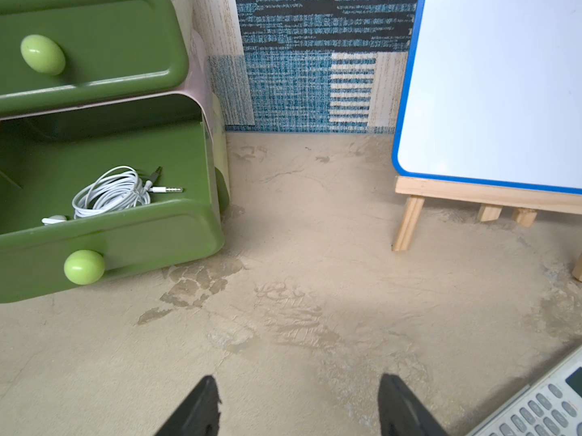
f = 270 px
Q1. jaws left of the green drawer at (x=116, y=36)?
A1. no

Q2. The gripper should steer clear of the green drawer at (x=116, y=36). Does that mean moving down or up in the image?
A2. down

Q3. Looking at this image, if the gripper moves 90 millimetres forward, will the fingertips travel beyond the green drawer at (x=116, y=36)?
A3. no

